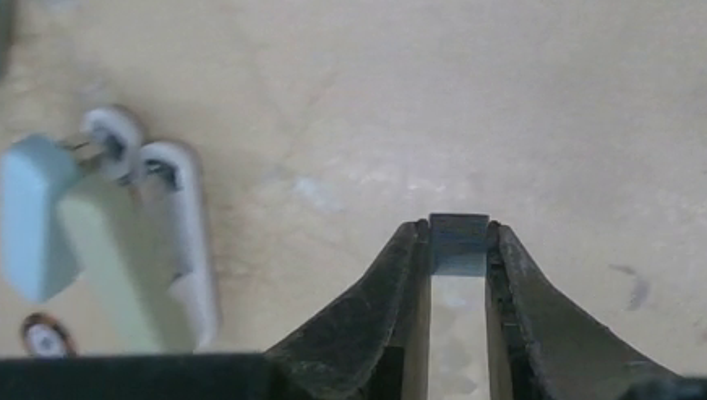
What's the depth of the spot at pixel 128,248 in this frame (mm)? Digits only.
309
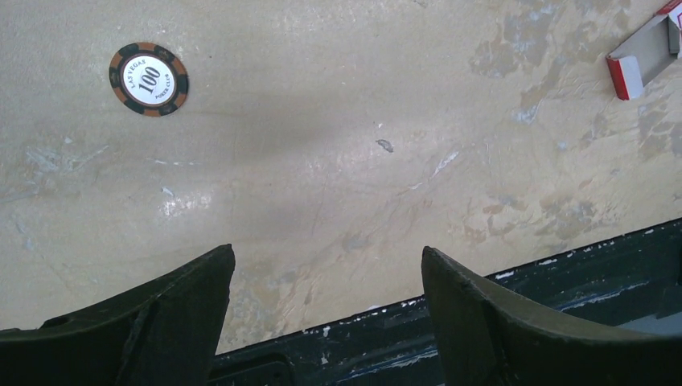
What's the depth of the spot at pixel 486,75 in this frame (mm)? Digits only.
239
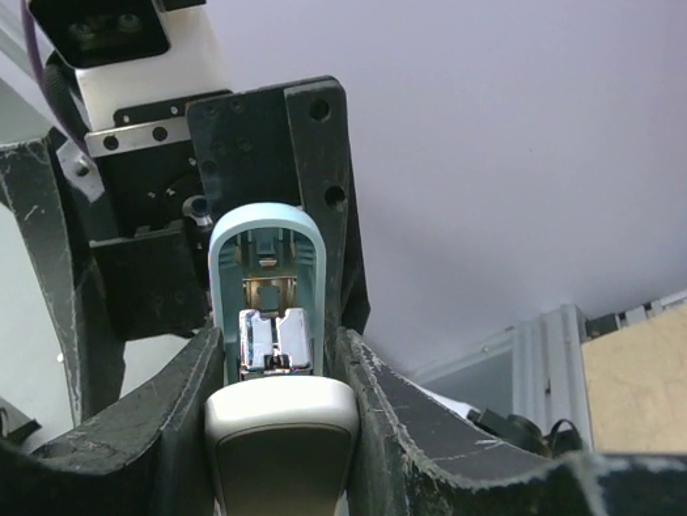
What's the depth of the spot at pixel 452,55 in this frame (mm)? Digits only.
599
